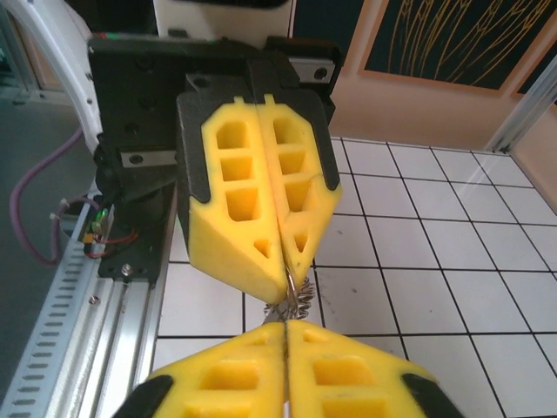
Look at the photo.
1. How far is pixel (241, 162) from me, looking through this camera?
Roughly 10.9 centimeters
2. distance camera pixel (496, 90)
Roughly 72.8 centimeters
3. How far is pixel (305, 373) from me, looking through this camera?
Roughly 6.4 centimeters
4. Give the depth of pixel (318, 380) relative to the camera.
Roughly 7.0 centimeters
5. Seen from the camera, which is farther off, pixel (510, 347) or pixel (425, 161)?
Pixel (425, 161)
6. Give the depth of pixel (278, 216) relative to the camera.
Roughly 10.5 centimeters
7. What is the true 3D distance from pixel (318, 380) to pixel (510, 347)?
Roughly 50.7 centimeters
